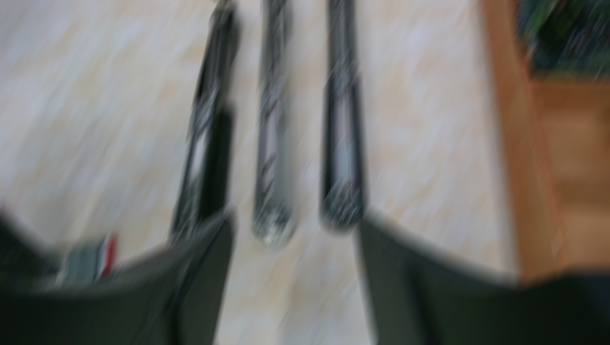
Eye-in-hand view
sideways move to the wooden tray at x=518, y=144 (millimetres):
167 to the right
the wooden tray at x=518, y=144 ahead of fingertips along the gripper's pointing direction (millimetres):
89
